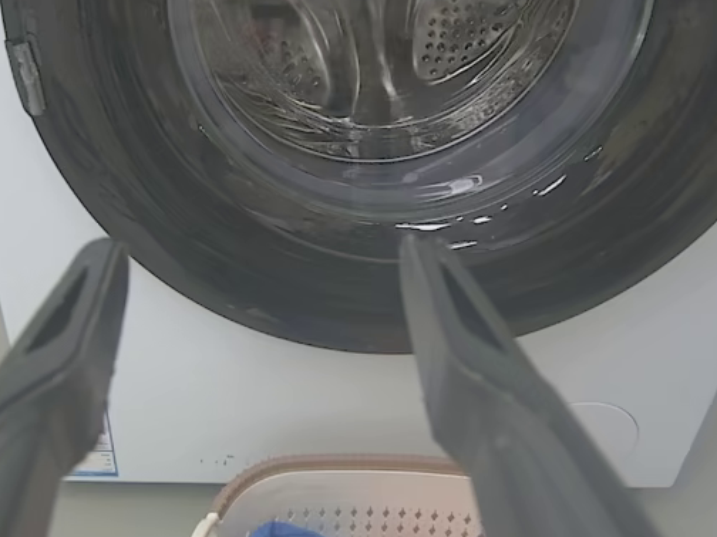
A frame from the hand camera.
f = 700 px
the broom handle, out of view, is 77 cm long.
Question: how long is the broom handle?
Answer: 77 cm

Question: Tell me: the white perforated plastic laundry basket located at (352, 519) or point (484, 237), which is nearer the camera?
Answer: Point (484, 237)

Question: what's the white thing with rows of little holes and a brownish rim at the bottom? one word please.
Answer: basket

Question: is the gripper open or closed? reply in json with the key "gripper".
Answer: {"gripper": "open"}

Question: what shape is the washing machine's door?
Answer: round, like a circle

